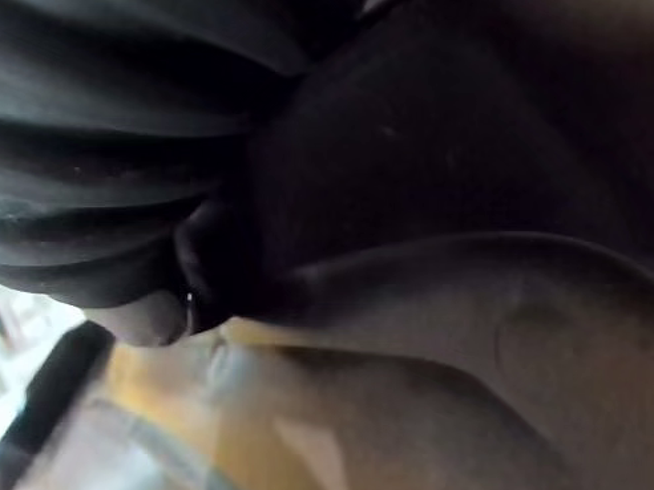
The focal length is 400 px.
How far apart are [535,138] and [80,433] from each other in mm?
142

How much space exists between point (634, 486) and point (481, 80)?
0.069 metres

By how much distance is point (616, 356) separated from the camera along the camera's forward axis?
69 mm

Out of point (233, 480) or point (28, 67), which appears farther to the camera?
point (233, 480)

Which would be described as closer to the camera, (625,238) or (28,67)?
(28,67)

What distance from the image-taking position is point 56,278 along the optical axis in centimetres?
6.9

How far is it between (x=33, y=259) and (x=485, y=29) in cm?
7.9

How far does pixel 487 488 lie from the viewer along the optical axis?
0.216 ft

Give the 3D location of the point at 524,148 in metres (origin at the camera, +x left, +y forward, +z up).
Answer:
(-0.034, 0.072, 0.016)

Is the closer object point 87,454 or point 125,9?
point 125,9

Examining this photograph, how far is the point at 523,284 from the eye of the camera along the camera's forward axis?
0.076 meters

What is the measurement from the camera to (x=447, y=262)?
8.0 cm

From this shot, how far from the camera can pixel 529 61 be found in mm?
68

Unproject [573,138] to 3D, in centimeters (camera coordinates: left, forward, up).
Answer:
(-4.1, 7.0, 1.7)

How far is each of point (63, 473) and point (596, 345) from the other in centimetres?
14.6

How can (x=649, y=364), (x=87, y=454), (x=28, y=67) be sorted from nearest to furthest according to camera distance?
(x=28, y=67)
(x=649, y=364)
(x=87, y=454)

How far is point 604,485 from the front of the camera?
62 millimetres

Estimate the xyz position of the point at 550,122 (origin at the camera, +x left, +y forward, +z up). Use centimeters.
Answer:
(-3.7, 7.0, 2.0)

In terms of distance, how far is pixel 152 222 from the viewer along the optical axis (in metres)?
0.066

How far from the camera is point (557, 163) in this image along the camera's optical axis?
0.072 meters

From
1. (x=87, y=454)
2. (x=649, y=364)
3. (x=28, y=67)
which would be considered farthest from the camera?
(x=87, y=454)
